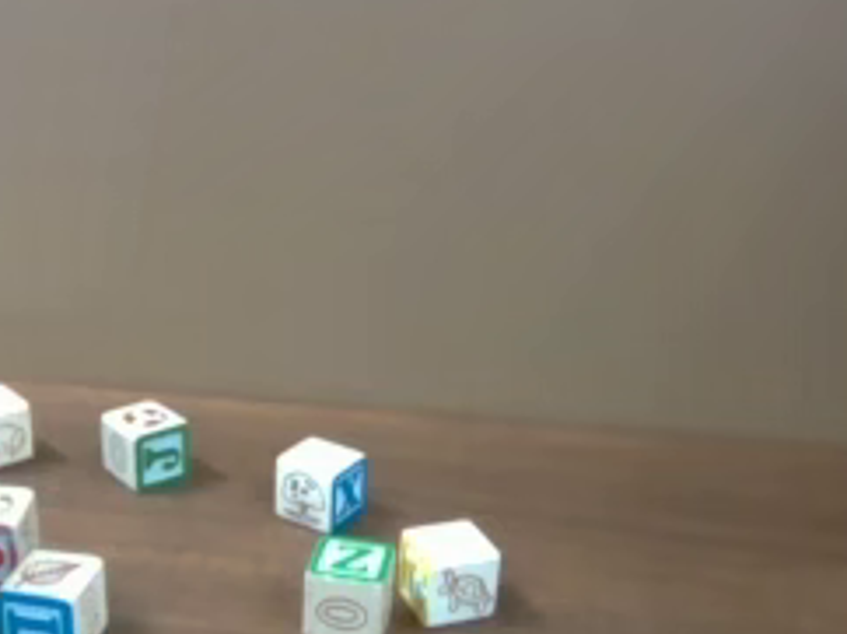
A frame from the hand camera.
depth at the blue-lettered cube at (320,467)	509 millimeters
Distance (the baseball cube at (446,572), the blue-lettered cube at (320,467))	94 millimeters
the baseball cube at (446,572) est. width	39 millimeters
